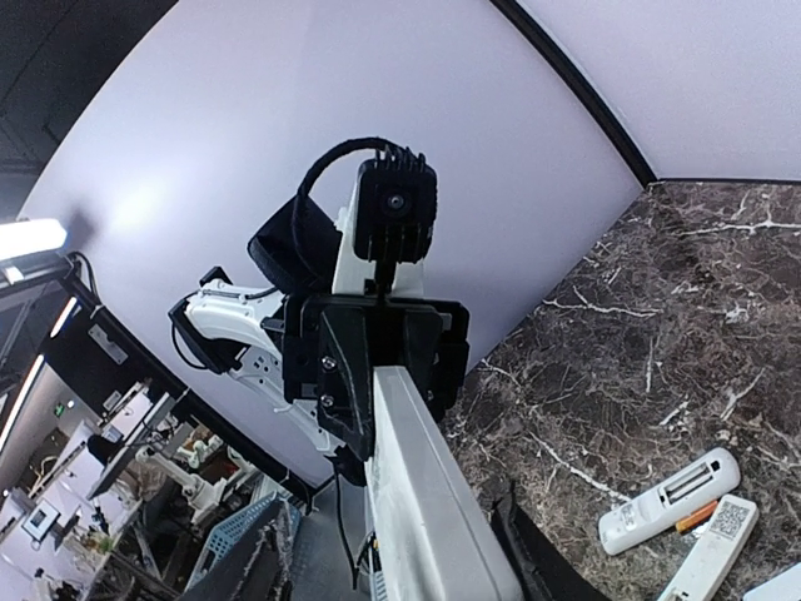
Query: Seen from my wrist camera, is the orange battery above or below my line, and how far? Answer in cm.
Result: 20.4 centimetres down
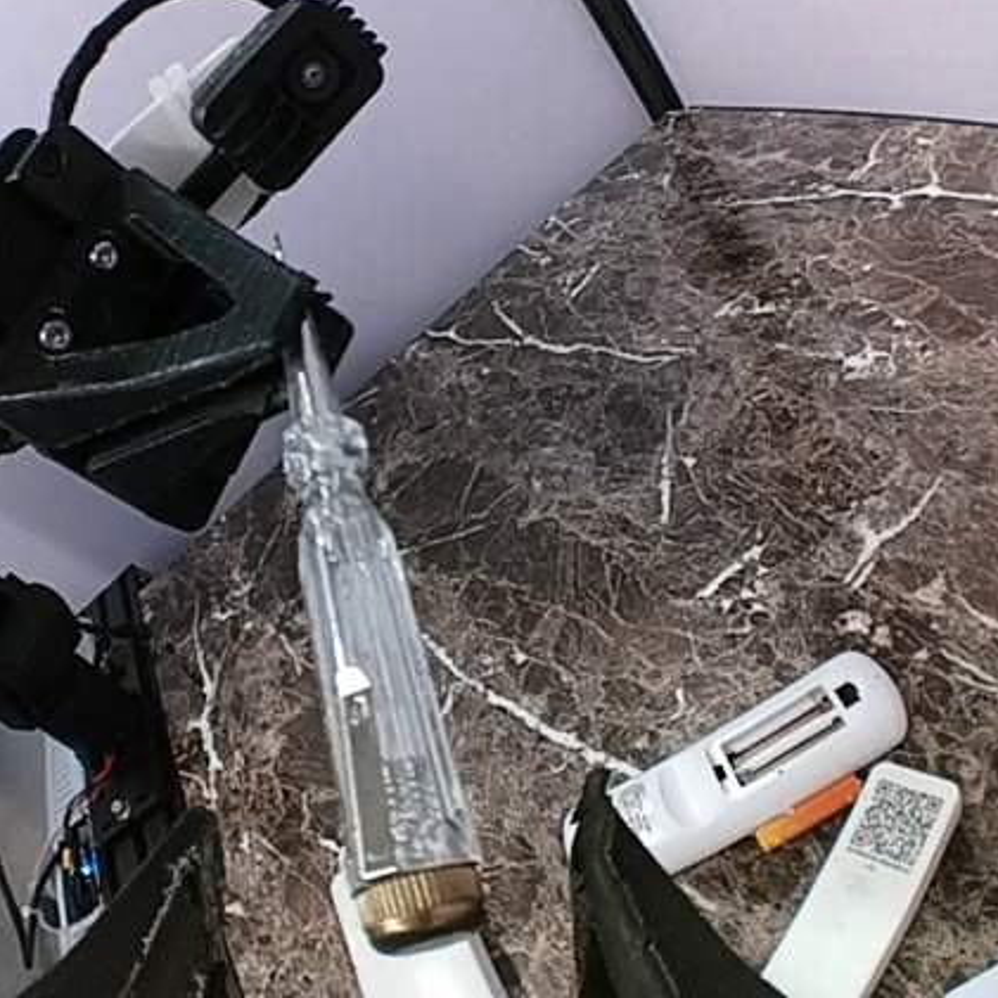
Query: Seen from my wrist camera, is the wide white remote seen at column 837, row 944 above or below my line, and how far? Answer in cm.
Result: 14.5 centimetres down
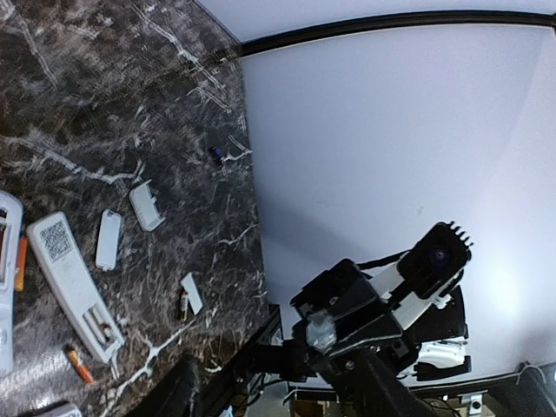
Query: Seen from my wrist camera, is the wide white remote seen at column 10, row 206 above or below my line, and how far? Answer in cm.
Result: 2.0 centimetres up
